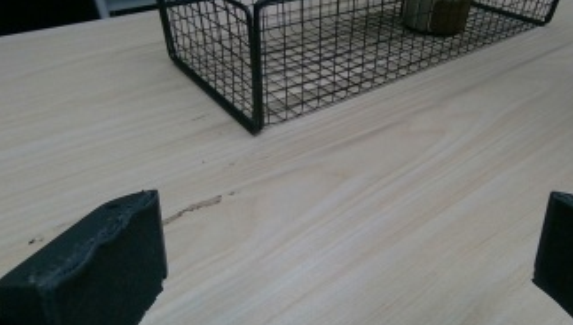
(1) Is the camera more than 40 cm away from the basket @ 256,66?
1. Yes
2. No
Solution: 2
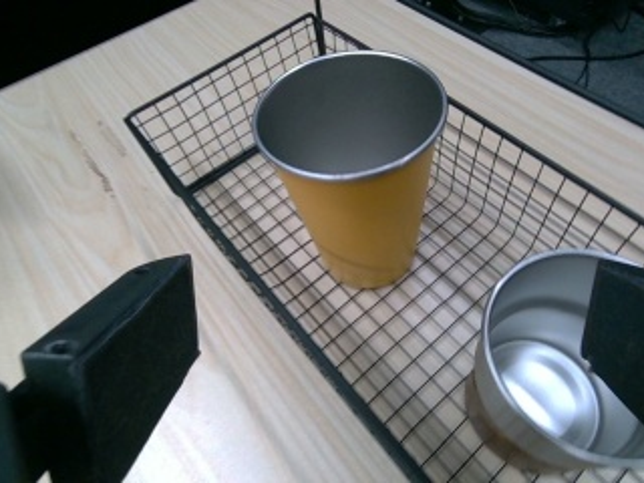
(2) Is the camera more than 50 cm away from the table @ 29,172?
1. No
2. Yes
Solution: 1
